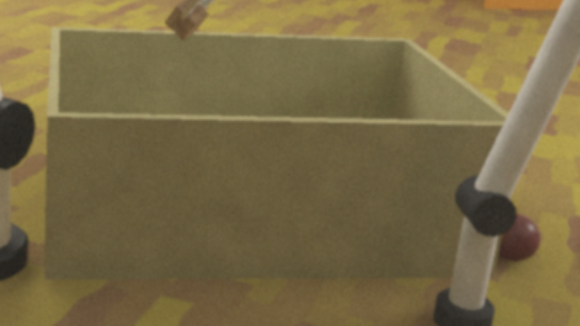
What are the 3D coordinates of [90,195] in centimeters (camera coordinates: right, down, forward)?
(-24.3, 4.1, 106.5)

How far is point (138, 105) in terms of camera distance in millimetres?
1440

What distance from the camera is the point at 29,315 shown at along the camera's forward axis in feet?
3.36

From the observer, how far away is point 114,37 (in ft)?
4.54

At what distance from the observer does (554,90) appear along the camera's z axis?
3.284 ft

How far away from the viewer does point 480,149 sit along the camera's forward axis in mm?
1166

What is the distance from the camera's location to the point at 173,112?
1.46m

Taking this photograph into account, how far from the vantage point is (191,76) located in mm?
1441

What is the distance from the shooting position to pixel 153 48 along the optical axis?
1.41 m

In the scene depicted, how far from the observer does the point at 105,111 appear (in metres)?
1.43
